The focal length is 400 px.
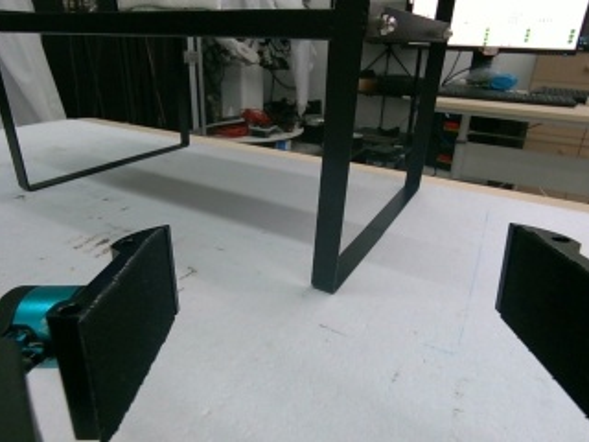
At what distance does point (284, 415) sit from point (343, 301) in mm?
83

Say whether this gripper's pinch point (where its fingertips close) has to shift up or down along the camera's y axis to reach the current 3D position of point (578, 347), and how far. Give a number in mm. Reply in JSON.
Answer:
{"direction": "down", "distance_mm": 18}

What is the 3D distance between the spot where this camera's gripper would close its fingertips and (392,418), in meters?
0.089

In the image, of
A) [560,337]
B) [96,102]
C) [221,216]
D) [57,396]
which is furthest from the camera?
[96,102]

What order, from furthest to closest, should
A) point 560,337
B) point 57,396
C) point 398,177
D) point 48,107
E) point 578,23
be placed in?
point 48,107, point 578,23, point 398,177, point 57,396, point 560,337

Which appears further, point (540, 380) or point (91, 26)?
point (91, 26)

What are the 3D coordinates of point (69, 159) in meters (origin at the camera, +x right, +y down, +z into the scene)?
(-0.262, -0.072, 0.462)

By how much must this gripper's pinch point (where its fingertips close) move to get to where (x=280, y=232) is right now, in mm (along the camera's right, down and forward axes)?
(-19, 3, 193)

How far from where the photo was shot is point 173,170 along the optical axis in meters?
0.435

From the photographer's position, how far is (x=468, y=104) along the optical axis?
125.5 centimetres

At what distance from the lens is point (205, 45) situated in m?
2.224

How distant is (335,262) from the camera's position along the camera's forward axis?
0.224 metres

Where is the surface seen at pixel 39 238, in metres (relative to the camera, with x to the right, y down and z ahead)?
(-0.181, 0.012, 0.283)

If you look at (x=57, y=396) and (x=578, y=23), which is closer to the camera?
(x=57, y=396)

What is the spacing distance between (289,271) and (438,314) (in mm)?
91

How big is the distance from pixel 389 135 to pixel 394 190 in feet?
10.084

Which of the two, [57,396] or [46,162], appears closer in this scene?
[57,396]

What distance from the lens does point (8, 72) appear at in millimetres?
1444

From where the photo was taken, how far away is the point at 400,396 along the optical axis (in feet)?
0.547

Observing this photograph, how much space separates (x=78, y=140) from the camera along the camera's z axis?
21.49 inches

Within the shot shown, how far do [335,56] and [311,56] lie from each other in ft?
10.738

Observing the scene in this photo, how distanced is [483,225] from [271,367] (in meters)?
0.231

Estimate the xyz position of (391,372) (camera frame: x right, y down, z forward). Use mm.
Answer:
(43, 68, 179)

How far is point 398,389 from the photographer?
0.170 metres

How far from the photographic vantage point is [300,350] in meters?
0.190

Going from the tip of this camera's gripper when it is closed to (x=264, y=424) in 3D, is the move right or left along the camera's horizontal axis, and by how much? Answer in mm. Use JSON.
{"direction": "left", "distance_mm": 20}

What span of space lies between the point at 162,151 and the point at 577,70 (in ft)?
7.568
